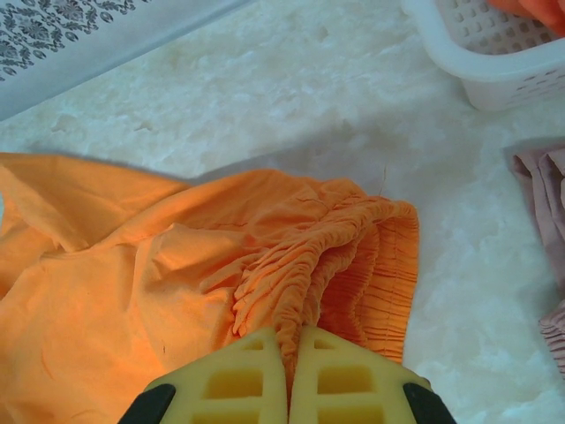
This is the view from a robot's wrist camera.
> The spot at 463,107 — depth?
I'd say 27.3 centimetres.
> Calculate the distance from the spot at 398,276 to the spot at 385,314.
approx 2.6 centimetres
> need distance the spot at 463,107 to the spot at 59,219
38.4 centimetres or so.
